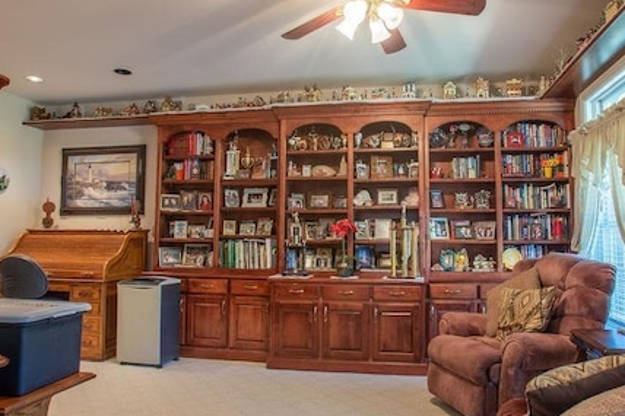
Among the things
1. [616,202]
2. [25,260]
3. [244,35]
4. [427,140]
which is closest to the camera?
[25,260]

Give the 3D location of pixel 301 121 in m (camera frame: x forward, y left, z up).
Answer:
(4.34, 0.09, 0.85)

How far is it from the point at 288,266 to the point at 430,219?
4.80ft

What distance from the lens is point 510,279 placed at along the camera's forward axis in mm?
3256

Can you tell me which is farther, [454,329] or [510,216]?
[510,216]

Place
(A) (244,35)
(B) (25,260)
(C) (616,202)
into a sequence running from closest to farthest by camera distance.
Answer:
(B) (25,260) < (C) (616,202) < (A) (244,35)

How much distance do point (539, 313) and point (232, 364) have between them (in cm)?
275

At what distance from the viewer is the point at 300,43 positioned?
11.5ft

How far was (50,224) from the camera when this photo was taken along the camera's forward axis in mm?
5243

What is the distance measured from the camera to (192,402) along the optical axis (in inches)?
127

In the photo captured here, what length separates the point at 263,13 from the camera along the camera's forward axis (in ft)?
10.1

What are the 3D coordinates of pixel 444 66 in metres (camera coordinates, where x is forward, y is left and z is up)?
(3.91, -1.21, 1.29)

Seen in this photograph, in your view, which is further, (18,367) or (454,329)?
(454,329)

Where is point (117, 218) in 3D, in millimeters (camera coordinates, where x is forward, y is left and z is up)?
(5127, 2159, -115)

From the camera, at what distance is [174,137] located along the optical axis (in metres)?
4.88

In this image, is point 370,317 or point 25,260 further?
point 370,317

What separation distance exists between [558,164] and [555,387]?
3.25m

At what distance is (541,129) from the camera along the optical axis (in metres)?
4.04

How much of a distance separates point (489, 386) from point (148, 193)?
4.01 m

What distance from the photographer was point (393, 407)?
298cm

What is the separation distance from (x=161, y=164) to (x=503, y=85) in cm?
358

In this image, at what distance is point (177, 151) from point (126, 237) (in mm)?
1031

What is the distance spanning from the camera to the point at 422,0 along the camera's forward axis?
2.25 meters
